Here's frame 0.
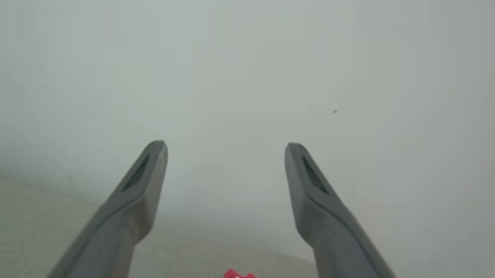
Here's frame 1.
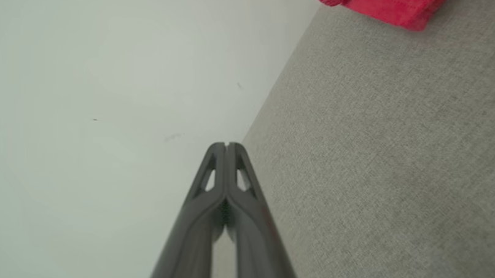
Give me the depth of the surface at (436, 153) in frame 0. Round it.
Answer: about 0.54 meters
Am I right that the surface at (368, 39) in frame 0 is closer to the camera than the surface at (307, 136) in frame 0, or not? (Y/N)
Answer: Y
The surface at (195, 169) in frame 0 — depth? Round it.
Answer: about 0.58 meters
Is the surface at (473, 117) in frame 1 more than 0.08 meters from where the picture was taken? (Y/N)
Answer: Y
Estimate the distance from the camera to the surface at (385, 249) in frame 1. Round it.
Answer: about 0.19 meters
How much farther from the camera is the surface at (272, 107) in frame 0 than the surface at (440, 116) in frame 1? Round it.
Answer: 0.33 meters
